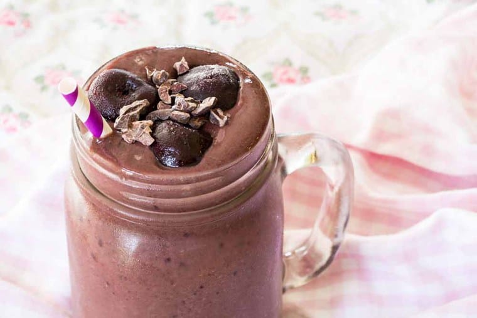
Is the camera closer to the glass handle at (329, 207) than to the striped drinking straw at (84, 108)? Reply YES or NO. NO
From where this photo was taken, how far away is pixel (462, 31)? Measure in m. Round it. 0.54 meters
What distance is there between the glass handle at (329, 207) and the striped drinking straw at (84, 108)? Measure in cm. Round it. 13 centimeters
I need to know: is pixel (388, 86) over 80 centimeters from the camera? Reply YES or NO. NO
